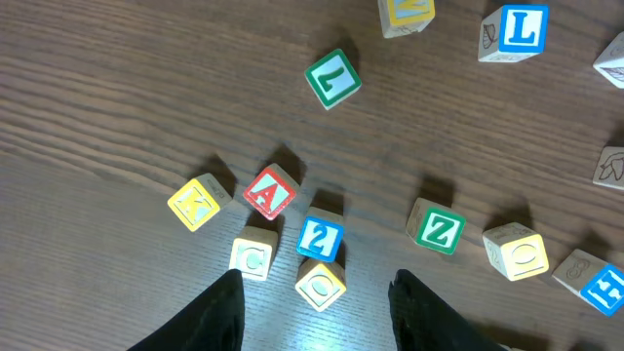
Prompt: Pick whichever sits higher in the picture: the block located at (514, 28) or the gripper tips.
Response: In the picture, the block located at (514, 28) appears higher than the gripper tips.

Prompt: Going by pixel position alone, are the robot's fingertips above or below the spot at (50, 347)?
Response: In the shot, the robot's fingertips are above the spot at (50, 347).

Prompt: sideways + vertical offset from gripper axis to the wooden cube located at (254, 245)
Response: To center the wooden cube located at (254, 245) on the tool axis, the gripper moves 4.4 cm left and 7.8 cm down.

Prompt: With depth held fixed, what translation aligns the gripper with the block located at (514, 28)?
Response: Shift 13.3 cm right and 6.8 cm up.

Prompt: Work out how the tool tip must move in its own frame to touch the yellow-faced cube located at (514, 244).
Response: Using the gripper's own axes, the move from the fingertips to the yellow-faced cube located at (514, 244) is 14.5 cm right, 7.2 cm down and 11.2 cm forward.

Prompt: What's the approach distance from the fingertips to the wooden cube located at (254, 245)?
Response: 11.8 cm.

